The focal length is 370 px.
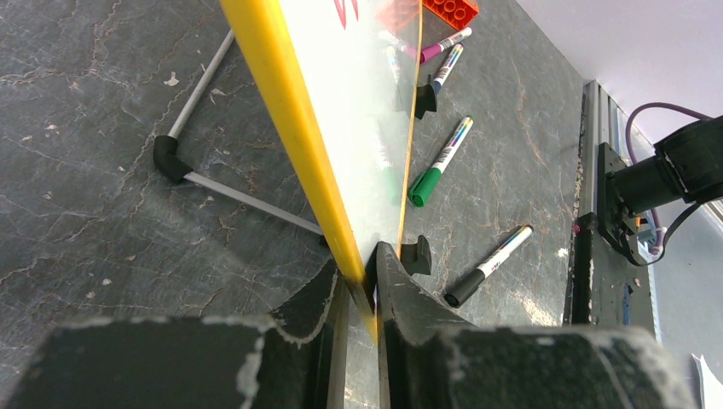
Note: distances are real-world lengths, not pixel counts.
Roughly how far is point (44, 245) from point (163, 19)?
5.94 inches

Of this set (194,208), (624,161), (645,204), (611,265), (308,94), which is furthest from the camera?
(624,161)

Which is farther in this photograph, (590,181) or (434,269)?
(590,181)

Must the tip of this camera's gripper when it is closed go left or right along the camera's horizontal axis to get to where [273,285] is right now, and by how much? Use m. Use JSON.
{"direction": "left", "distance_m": 0.048}

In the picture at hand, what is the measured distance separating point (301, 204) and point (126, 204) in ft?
0.297

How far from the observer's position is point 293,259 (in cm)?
20.9

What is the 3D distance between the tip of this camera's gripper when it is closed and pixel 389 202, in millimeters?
34

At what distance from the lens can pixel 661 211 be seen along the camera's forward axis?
57.2 centimetres

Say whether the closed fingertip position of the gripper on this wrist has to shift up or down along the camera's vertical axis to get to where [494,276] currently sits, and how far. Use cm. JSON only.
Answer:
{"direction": "down", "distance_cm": 3.9}

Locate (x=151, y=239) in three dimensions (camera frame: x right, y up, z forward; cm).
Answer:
(-10.2, -1.6, 17.3)

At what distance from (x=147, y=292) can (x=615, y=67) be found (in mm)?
807

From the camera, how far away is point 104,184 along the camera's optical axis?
6.74 inches

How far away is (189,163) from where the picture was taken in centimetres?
19.8

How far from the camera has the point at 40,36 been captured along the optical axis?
0.596 feet

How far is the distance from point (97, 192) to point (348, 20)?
14.9cm

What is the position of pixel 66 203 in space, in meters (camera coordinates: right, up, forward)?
(-0.132, 0.001, 0.160)

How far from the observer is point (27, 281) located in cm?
14.3

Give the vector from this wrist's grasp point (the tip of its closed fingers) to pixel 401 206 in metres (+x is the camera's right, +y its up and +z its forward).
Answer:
(0.023, 0.018, 0.084)

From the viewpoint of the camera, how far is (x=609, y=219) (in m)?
0.450

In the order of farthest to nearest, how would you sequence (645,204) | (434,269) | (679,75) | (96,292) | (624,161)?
(679,75) → (624,161) → (645,204) → (434,269) → (96,292)

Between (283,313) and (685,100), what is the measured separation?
0.861m

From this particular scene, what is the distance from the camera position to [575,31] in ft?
2.137

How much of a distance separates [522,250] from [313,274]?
215 millimetres

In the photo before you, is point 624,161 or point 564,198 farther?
point 624,161

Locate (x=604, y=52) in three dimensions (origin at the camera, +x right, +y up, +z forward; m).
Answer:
(0.427, 0.279, 0.661)

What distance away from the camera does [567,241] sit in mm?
393

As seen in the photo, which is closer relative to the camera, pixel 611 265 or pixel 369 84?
pixel 369 84
